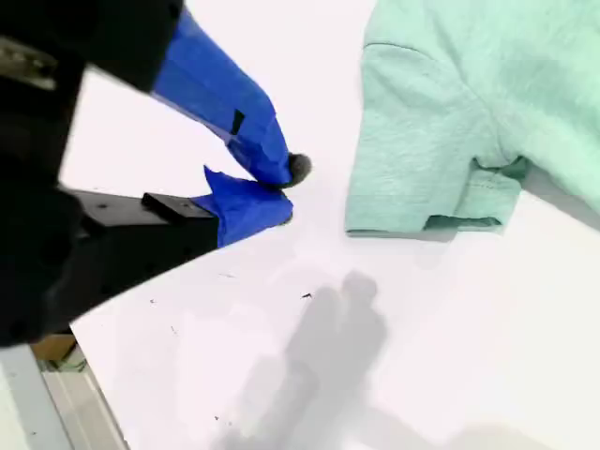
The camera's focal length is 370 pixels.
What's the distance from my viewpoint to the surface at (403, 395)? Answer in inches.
5.7 in
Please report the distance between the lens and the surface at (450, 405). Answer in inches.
5.3 in
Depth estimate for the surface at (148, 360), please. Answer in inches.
9.0 in
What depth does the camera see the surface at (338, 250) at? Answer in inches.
7.1 in
